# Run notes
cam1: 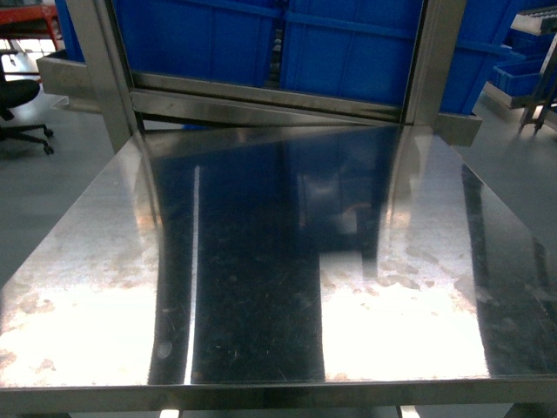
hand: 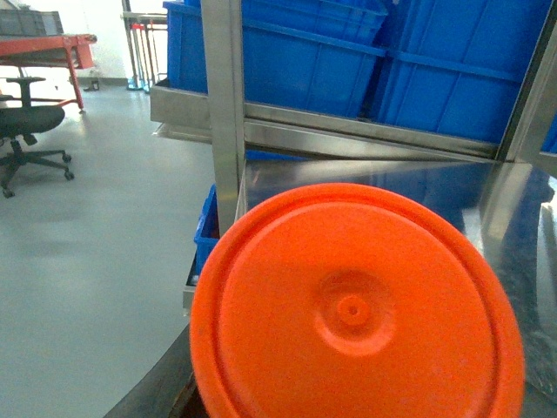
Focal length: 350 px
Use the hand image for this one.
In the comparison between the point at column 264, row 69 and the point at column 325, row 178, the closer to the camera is the point at column 325, row 178.
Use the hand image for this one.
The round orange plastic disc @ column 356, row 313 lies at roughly 7 cm from the camera.
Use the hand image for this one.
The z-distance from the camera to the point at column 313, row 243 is 7 cm.
